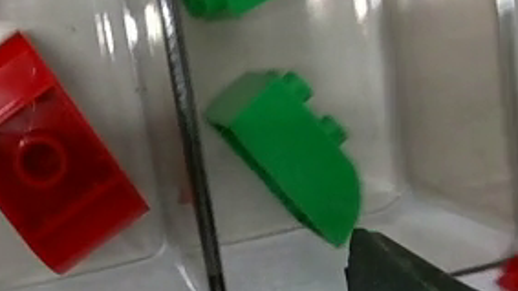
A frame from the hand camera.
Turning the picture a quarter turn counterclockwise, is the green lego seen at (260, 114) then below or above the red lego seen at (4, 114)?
Above
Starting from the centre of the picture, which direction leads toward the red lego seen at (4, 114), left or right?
Left
